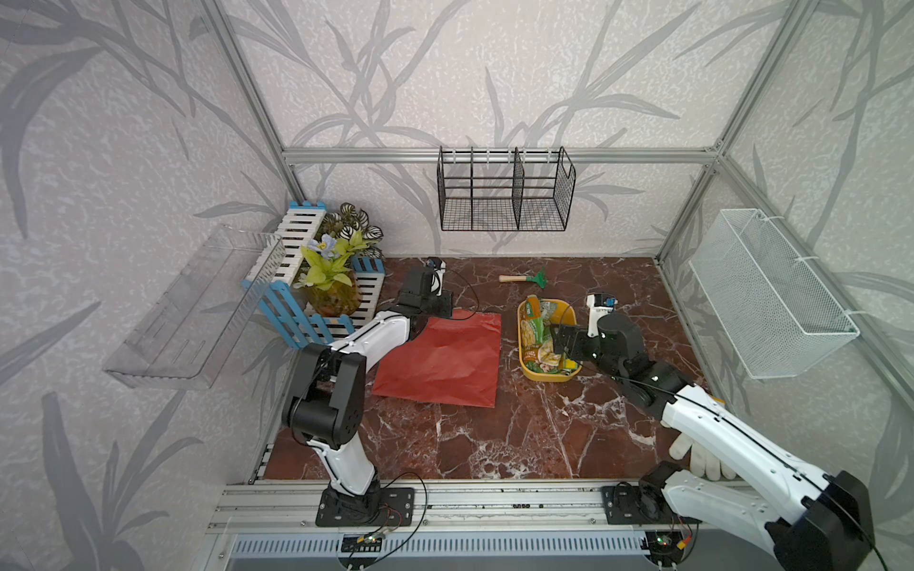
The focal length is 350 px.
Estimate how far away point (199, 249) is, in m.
0.704
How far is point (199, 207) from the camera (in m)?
0.711
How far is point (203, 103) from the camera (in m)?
0.720
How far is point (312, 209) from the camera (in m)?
0.976
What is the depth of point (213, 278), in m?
0.747
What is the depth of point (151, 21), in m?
0.608
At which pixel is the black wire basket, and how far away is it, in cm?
(479, 189), 106.1 cm
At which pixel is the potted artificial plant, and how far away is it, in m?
(332, 278), 0.850 m
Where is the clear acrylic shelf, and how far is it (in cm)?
(181, 343), 65.2 cm
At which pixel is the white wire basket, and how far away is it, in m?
(787, 325), 0.630 m
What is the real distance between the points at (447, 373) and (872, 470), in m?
0.841
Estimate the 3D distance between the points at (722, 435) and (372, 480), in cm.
58.3
